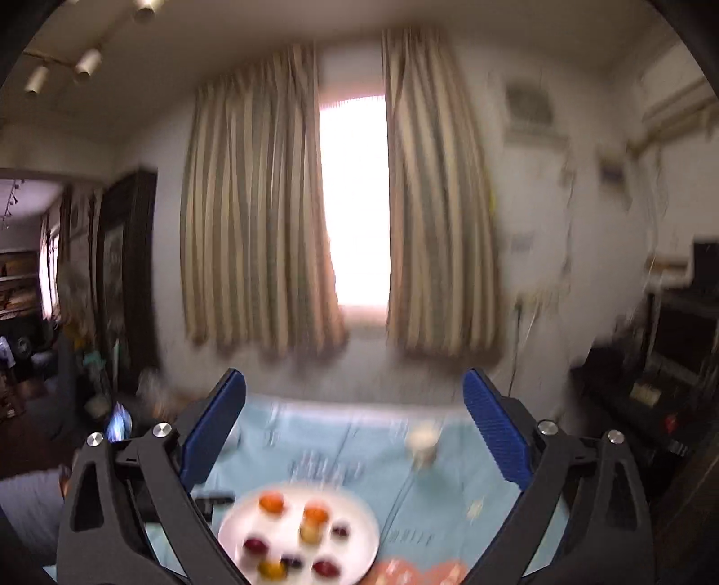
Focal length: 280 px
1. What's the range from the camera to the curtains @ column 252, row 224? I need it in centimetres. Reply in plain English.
From the viewpoint of this photo, the curtains @ column 252, row 224 is 114.4 centimetres away.
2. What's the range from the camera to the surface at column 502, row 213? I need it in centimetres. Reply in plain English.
From the viewpoint of this photo, the surface at column 502, row 213 is 102.6 centimetres away.
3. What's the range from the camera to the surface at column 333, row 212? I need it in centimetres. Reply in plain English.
From the viewpoint of this photo, the surface at column 333, row 212 is 117.8 centimetres away.
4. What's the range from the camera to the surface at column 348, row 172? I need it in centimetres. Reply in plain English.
From the viewpoint of this photo, the surface at column 348, row 172 is 114.6 centimetres away.
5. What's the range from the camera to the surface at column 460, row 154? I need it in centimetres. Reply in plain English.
From the viewpoint of this photo, the surface at column 460, row 154 is 89.8 centimetres away.
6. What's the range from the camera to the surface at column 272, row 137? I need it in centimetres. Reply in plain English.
From the viewpoint of this photo, the surface at column 272, row 137 is 109.7 centimetres away.
